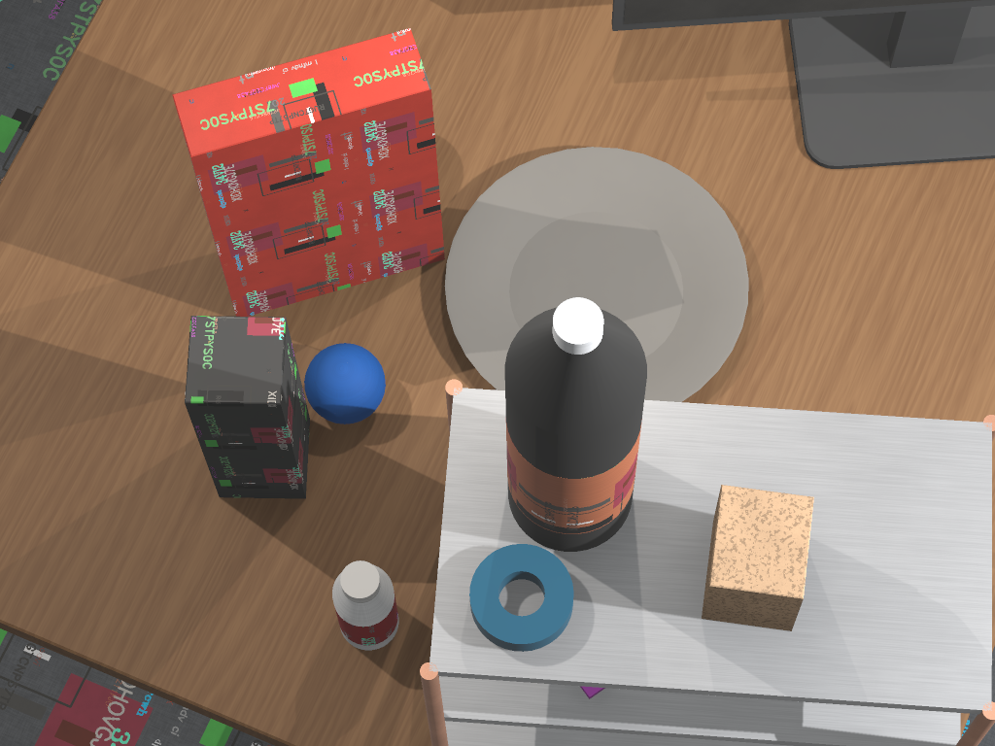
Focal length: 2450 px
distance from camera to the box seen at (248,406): 182 centimeters.
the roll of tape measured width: 7 centimeters.
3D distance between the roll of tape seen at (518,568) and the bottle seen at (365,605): 23 centimeters.
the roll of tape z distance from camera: 169 centimeters.
